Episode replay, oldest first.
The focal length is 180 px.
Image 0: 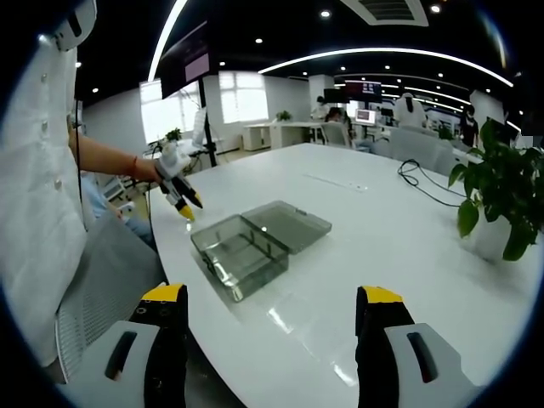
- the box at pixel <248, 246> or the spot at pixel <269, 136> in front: The box at pixel <248, 246>.
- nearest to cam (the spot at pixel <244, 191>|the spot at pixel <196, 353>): The spot at pixel <196, 353>.
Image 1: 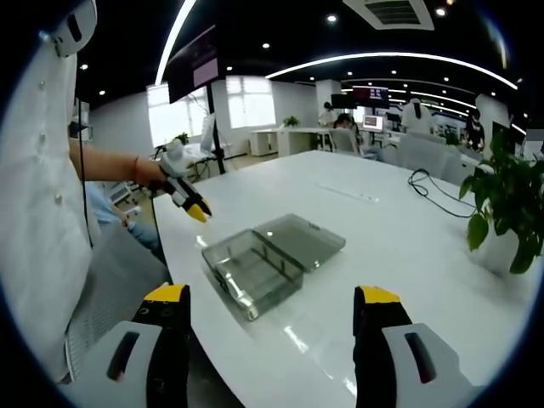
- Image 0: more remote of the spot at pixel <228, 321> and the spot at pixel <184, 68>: The spot at pixel <184, 68>.
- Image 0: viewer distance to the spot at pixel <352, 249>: 0.314 meters.
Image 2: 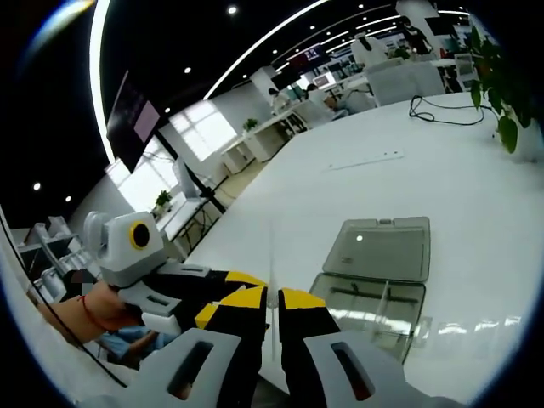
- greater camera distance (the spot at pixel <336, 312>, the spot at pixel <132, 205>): The spot at pixel <132, 205>.
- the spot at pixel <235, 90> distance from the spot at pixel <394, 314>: 6.969 meters.
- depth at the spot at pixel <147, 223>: 0.147 meters.
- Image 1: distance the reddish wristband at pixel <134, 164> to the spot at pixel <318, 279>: 0.455 meters.
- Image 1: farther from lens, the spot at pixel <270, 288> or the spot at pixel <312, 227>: The spot at pixel <312, 227>.
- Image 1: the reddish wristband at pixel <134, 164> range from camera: 0.315 meters.
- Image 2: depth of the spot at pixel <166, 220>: 2.034 meters.
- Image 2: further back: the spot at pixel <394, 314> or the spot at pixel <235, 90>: The spot at pixel <235, 90>.
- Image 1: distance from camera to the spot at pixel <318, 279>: 0.289 meters.
